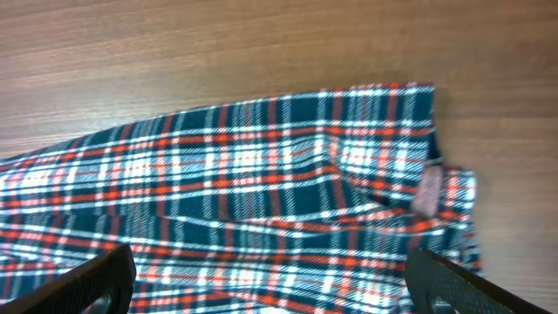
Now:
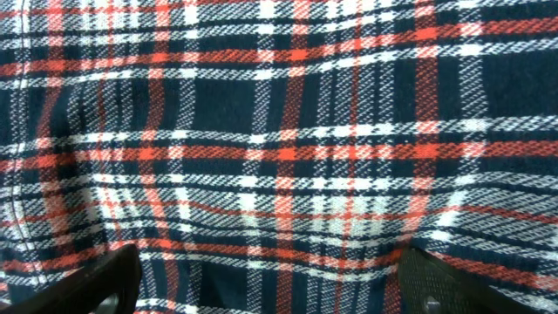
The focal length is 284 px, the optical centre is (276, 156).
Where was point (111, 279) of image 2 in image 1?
on the gripper
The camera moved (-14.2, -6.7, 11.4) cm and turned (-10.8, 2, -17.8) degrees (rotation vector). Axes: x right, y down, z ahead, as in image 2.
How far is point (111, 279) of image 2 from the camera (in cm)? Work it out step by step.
Same point in image 1: it moves with the camera, so can't triangulate
Depth by eye ≈ 7.6 cm
